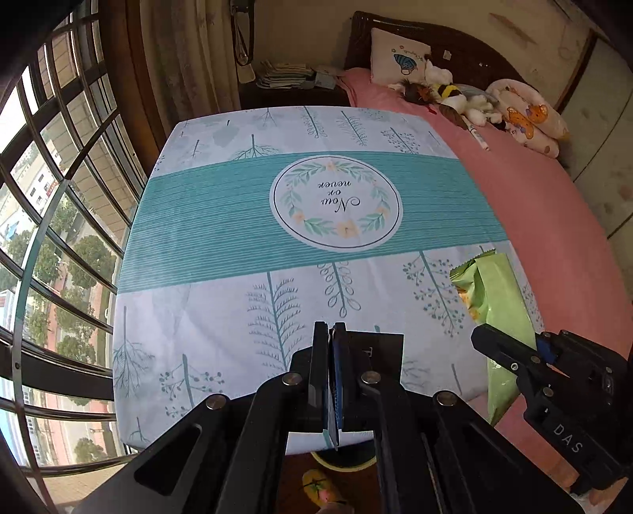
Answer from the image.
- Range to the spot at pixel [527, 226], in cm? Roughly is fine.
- About 64 cm from the camera.
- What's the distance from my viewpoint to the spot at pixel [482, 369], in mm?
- Approximately 266 mm.
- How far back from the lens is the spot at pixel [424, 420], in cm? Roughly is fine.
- 7 cm.
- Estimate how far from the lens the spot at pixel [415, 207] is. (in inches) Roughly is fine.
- That's 15 in.
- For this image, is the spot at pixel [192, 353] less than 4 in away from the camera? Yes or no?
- No.
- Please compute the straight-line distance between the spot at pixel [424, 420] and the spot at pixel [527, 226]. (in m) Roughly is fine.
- Approximately 0.91 m.
